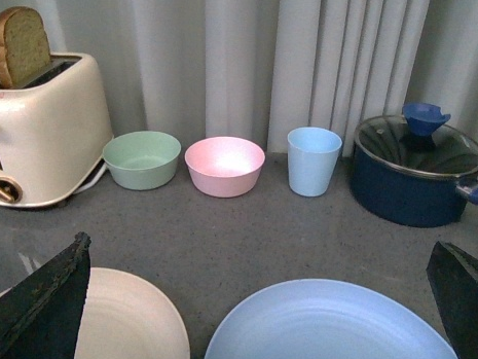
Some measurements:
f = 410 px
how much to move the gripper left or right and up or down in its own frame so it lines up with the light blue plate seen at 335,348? right by 9.7 centimeters, down by 26.9 centimeters
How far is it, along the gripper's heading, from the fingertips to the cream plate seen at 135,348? around 15.9 centimeters
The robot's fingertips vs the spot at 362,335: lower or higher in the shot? higher
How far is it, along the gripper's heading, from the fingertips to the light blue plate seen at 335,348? around 16.5 centimeters
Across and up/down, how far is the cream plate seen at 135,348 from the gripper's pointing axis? left by 8.8 centimeters, down by 26.2 centimeters
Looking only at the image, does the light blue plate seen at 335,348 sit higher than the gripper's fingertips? no
